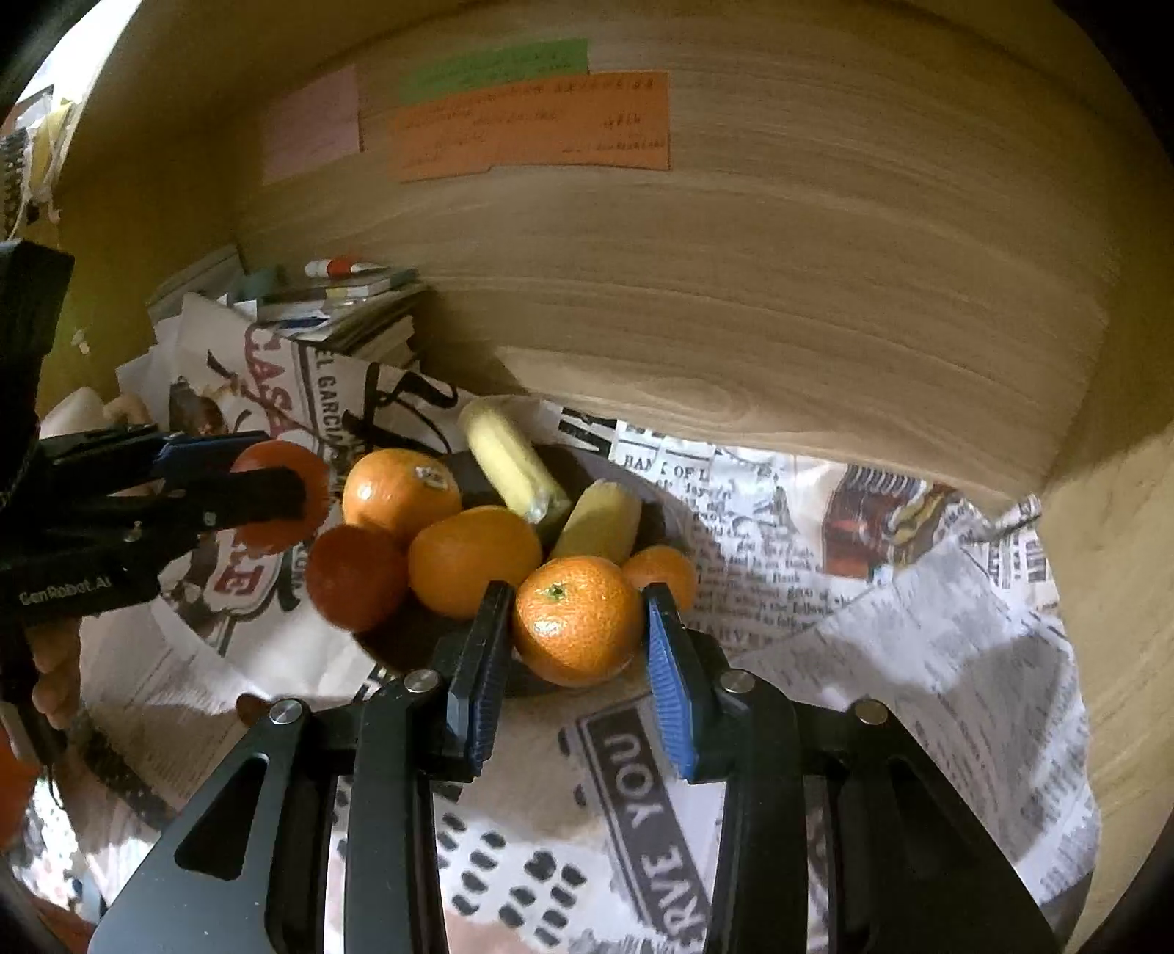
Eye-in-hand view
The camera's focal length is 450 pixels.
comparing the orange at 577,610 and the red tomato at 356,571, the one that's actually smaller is the orange.
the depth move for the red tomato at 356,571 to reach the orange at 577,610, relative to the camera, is closer
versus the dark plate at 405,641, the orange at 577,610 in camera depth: closer
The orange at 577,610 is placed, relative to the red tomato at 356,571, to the right in this shot.
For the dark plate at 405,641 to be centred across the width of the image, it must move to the right.
